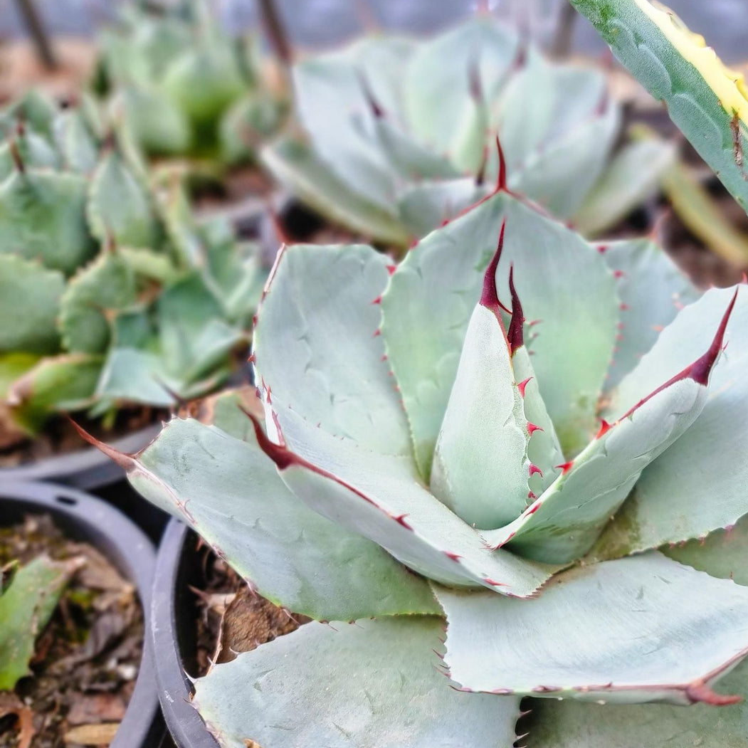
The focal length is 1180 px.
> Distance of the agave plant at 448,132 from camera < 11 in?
No
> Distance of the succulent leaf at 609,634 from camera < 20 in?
Yes
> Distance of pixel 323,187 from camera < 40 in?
Yes
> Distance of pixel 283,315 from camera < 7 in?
No
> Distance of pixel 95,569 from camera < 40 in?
Yes
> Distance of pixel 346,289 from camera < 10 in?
No
